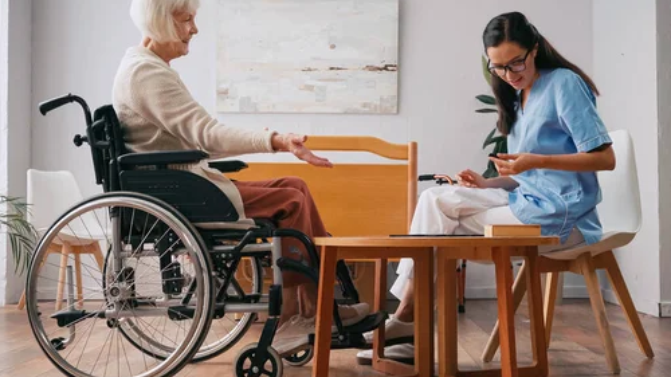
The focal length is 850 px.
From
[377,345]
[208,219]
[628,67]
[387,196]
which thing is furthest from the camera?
[628,67]

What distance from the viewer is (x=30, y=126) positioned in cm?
511

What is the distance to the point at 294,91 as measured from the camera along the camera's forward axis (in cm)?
504

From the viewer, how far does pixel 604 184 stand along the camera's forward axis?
2.73m

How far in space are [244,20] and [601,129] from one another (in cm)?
313

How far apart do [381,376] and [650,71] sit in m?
2.49

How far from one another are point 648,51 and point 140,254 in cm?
299

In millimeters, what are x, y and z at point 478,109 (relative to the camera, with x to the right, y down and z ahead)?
(838, -464, 5000)

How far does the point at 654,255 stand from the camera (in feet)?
13.3

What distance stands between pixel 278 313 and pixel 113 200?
471 mm

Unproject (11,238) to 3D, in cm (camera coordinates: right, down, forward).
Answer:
(-154, 24, 407)

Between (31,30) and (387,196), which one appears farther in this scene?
(31,30)

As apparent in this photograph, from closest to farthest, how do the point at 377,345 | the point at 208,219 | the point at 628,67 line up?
1. the point at 208,219
2. the point at 377,345
3. the point at 628,67

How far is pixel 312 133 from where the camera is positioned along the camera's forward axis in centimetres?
505

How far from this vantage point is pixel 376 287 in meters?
2.47

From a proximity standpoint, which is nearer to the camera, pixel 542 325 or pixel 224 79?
pixel 542 325

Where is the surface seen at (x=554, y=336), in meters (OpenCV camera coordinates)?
(0.84, 0.57, 3.27)

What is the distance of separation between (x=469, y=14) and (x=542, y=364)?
3218 mm

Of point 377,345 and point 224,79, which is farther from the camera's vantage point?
point 224,79

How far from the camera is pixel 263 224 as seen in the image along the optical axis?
2153 mm

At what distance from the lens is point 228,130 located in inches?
82.5

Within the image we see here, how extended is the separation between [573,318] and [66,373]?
8.35 feet

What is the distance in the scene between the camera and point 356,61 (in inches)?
199
